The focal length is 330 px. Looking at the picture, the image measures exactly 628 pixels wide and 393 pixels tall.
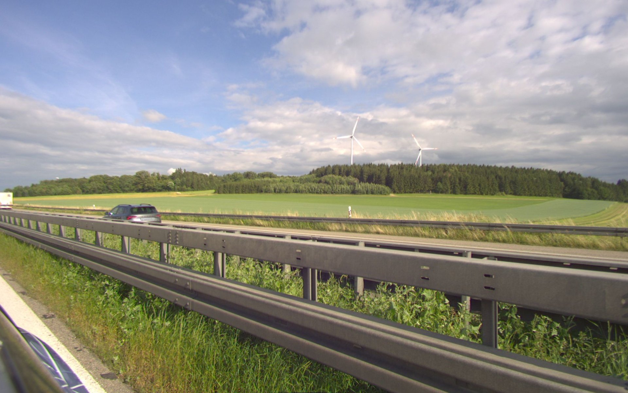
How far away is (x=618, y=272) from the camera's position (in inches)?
293

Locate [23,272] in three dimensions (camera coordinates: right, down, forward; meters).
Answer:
(-5.91, 1.56, 6.75)

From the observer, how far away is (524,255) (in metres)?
9.80

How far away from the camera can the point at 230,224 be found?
2531cm

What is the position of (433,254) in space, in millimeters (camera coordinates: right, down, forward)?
(3875, 1792, 10138)

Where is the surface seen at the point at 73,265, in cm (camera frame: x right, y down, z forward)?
(-447, 129, 619)

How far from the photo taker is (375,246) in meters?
12.2

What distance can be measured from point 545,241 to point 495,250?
3.37 meters

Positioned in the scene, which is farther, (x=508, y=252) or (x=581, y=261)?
(x=508, y=252)

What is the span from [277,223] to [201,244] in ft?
30.0

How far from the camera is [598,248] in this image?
1129 cm

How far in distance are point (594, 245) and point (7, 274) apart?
17.0m

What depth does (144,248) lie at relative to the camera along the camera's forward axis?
292 inches

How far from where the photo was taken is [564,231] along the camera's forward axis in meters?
12.2

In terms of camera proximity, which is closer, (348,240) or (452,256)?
(452,256)

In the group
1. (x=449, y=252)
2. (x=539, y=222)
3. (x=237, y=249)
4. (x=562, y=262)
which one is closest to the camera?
(x=562, y=262)

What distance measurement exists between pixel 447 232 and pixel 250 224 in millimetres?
13880

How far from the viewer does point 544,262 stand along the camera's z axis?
28.6ft

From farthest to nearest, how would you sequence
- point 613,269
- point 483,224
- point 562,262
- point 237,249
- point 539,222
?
point 483,224, point 539,222, point 237,249, point 562,262, point 613,269

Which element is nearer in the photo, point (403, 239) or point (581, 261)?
point (581, 261)

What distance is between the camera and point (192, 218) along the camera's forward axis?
1440 centimetres

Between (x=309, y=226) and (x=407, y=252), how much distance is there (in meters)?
10.5

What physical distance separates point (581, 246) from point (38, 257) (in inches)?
637
